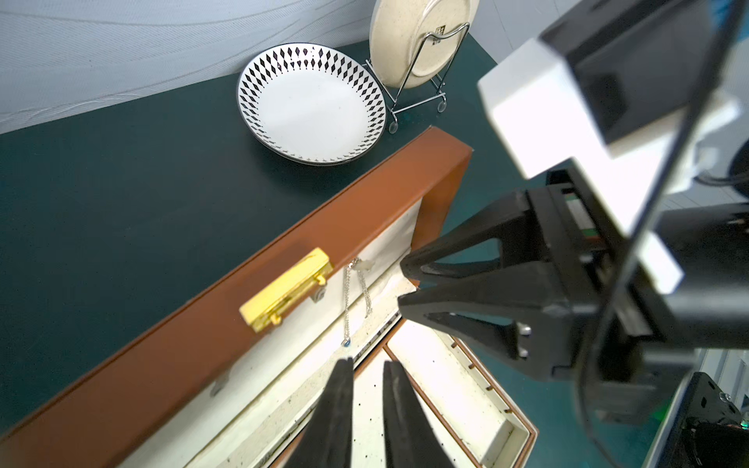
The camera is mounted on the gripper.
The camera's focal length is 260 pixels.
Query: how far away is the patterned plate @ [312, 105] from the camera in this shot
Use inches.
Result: 15.9
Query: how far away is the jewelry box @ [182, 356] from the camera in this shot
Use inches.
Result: 3.3
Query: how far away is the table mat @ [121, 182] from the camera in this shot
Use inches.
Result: 12.0
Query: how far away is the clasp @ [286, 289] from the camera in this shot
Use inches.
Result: 3.6
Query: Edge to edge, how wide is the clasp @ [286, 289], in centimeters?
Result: 1.1
